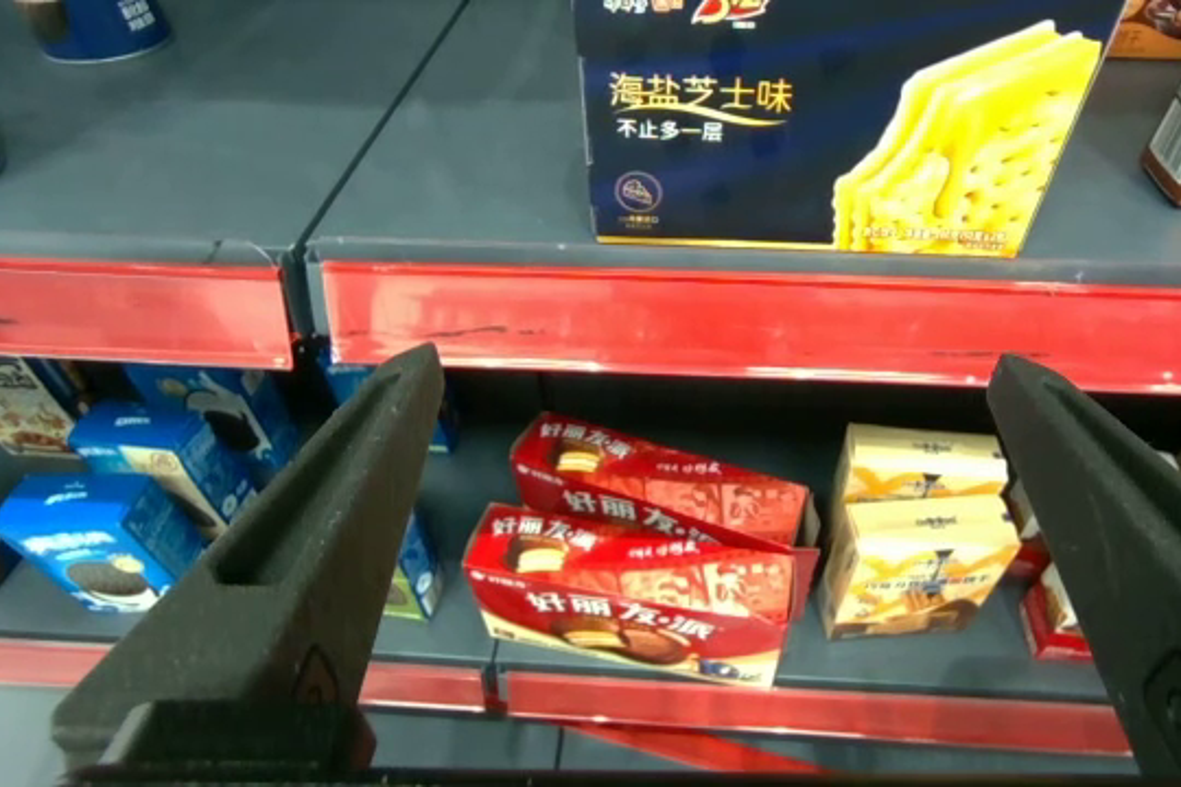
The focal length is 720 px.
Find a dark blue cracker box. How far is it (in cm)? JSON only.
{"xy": [97, 527], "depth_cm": 51.6}
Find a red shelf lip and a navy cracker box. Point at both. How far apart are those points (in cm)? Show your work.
Red shelf lip: pixel (709, 324), depth ≈ 27.7 cm
Navy cracker box: pixel (851, 127), depth ≈ 23.5 cm
Gap in the image plane ≈ 7.6 cm
Depth gap = 27.7 − 23.5 = 4.2 cm
Total distance = √(gap in the image plane² + depth gap²) = √(7.6² + 4.2²) = 8.7 cm
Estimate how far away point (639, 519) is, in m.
0.56
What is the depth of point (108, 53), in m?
0.40
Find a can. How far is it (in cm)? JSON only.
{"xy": [92, 31], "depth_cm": 38.7}
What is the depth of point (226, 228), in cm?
28.8
